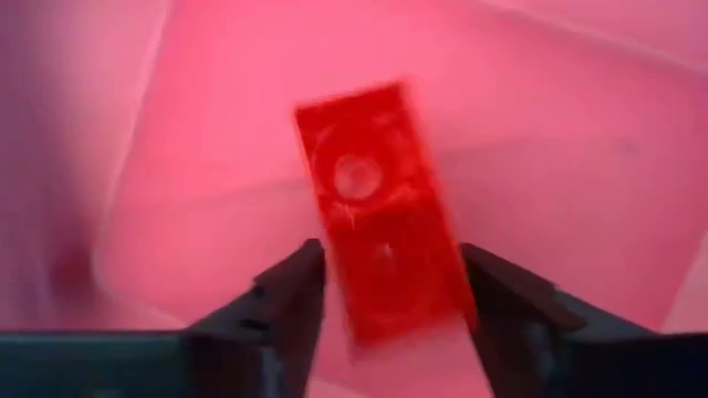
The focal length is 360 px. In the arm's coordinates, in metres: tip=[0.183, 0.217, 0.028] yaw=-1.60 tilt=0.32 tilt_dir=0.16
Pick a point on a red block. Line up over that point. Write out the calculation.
Red block: pixel (399, 265)
Where the gripper would land: (390, 264)
Error right in the picture ≈ 0.003 m
Error up in the picture ≈ 0.003 m
Picture right, in the arm's axes = (cos(yaw), sin(yaw)) = (cos(-1.60), sin(-1.60)) = (-0.029, -1.000)
Picture up, in the arm's axes = (-sin(yaw), cos(yaw)) = (1.000, -0.029)
Move = error right × picture right + error up × picture up = 0.003 × (-0.029, -1.000) + 0.003 × (1.000, -0.029) = (0.003, -0.003) m
New position = tip + move = (0.183, 0.217) + (0.003, -0.003) = (0.186, 0.214) m
Distance to move = √(0.003² + (-0.003)²) = 0.004 m
Lined up before moving (within 0.02 m)? 0.004 < 0.02, so yes
